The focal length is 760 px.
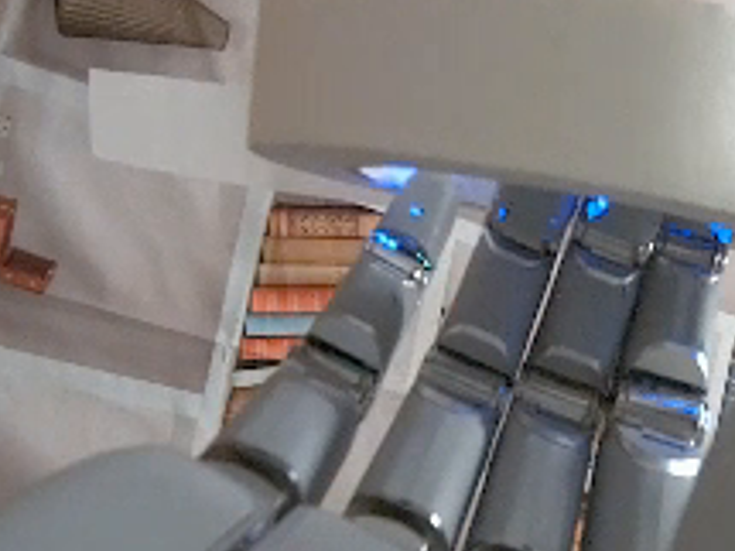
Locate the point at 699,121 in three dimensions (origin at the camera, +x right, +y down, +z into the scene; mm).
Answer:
(41, -18, 90)

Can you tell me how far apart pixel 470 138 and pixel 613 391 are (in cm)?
5.0

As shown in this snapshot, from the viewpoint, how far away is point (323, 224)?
675 millimetres

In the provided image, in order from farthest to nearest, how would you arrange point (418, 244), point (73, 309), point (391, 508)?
point (73, 309)
point (418, 244)
point (391, 508)

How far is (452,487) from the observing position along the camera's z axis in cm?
11.2

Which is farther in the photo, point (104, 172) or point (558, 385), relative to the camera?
point (104, 172)

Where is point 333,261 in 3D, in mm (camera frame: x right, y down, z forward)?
(-22, -7, 673)

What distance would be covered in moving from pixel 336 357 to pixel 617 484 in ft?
0.157

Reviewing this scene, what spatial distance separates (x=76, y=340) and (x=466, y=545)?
22.99 inches

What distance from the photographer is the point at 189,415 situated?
0.650 metres

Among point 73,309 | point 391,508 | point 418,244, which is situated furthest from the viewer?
point 73,309

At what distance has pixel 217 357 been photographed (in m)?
0.657

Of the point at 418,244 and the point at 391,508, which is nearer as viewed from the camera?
the point at 391,508

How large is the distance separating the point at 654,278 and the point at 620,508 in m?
0.041

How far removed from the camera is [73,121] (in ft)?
2.172

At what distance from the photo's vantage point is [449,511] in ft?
0.360

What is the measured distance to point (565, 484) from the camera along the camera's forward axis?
0.112 metres

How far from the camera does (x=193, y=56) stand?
2.220ft

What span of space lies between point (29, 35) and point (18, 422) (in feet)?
0.874

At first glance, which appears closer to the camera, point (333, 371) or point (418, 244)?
point (333, 371)

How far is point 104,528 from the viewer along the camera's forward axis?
7.3cm

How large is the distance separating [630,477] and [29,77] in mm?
638

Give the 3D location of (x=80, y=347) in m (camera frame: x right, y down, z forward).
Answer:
(-0.209, 0.056, 0.646)
